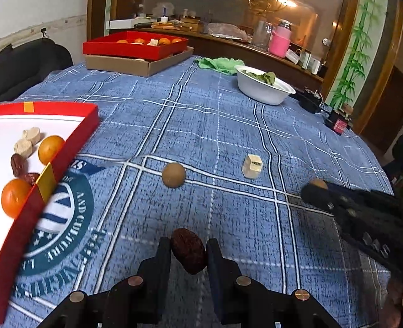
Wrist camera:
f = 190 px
what is distance between the surface at <290, 196> and the dark date at <187, 250>
Options: 63.3 cm | 30.5 cm | 14.7 cm

14.7 cm

Seen from the camera, which is farther off, the surface at <60, 146> or the dark date at <187, 250>?
Options: the surface at <60, 146> | the dark date at <187, 250>

the surface at <60, 146>

Compare the depth of the surface at <269, 65> and the surface at <172, 76>. Which is farther?
Options: the surface at <269, 65> | the surface at <172, 76>

the surface at <269, 65>

Quick one: depth of the surface at <278, 191>?
Options: 42.5 cm | 20.3 cm

20.3 cm

which is deeper the surface at <290, 196> or the surface at <297, 301>
Options: the surface at <297, 301> | the surface at <290, 196>

the surface at <290, 196>

What's the 3D distance the surface at <297, 301> to the surface at <60, 146>?
Options: 21.3 cm | 12.2 cm

21.3 cm

What depth would a depth sensor at the camera report for the surface at <53, 219>?
Options: 3.3 cm | 23.2 cm | 6.3 cm | 12.1 cm

12.1 cm

